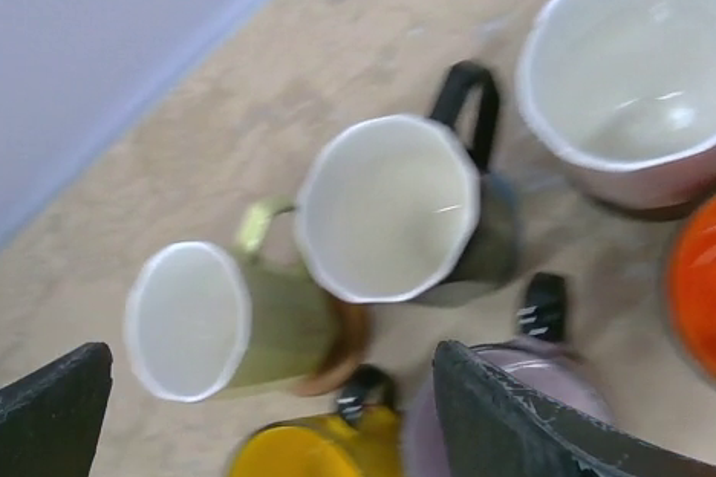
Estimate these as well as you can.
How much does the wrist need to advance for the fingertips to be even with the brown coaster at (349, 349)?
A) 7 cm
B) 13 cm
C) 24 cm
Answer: B
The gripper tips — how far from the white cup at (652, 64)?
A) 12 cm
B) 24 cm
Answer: B
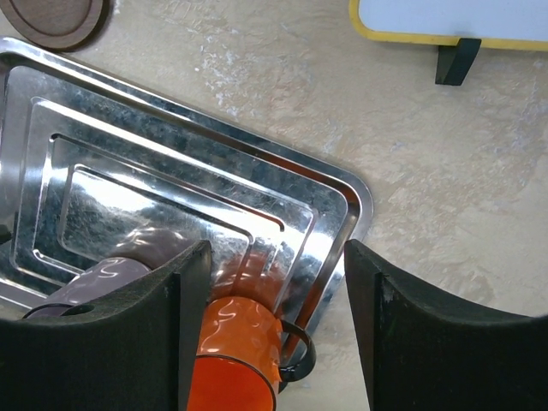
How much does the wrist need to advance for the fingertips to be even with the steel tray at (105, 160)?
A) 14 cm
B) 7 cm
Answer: A
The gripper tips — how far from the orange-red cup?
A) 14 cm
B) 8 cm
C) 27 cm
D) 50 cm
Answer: A
